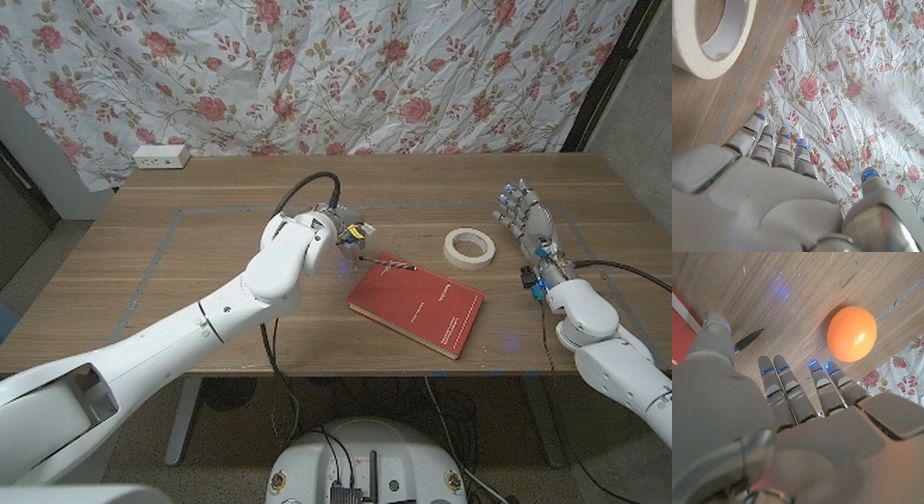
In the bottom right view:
The orange ball located at (852, 334) lies at roughly 8.5 in from the camera.
Side to side, the width of the orange ball located at (852, 334) is about 2.7 in.
